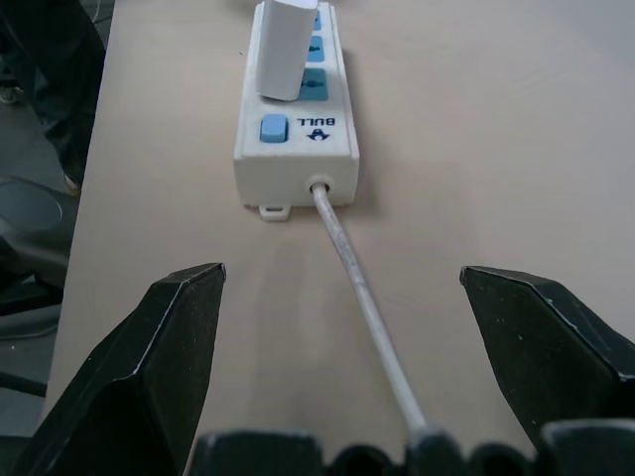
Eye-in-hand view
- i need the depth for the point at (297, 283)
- 17 cm
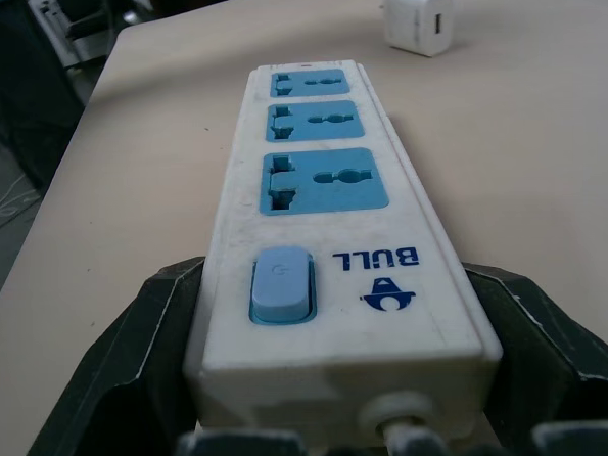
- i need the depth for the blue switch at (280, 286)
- 7 cm
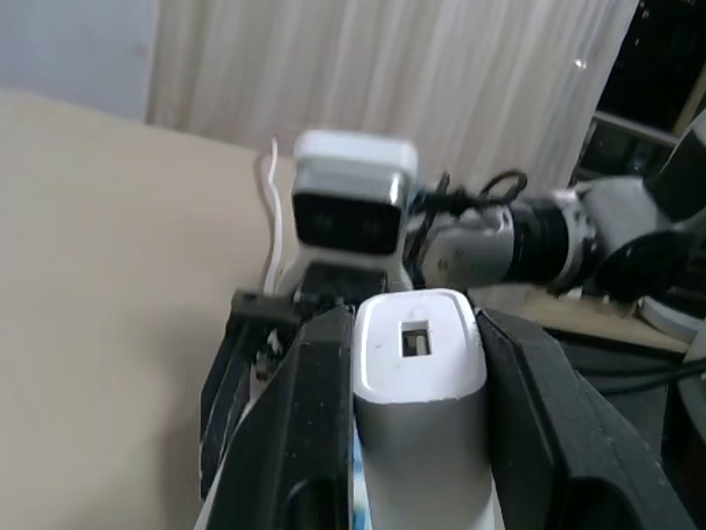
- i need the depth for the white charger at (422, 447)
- 8 cm
